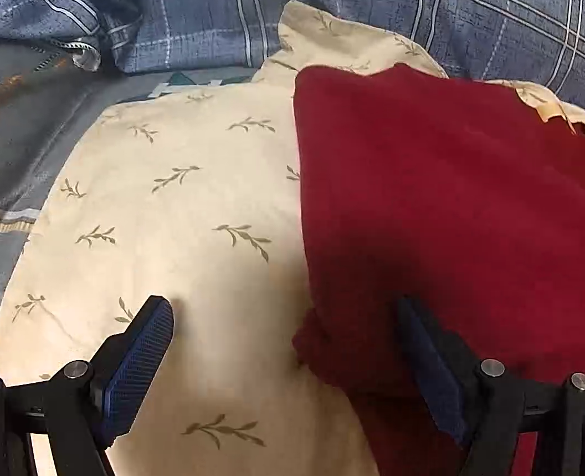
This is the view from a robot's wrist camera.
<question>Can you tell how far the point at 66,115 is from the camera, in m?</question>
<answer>0.219 metres</answer>
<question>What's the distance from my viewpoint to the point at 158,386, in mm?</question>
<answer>111 millimetres</answer>
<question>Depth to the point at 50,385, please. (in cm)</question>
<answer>6.4 centimetres</answer>
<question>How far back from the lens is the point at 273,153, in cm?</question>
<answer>17.7 centimetres</answer>
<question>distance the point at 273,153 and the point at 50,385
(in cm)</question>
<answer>14.8 centimetres</answer>
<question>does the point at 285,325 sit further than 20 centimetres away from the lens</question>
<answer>no</answer>
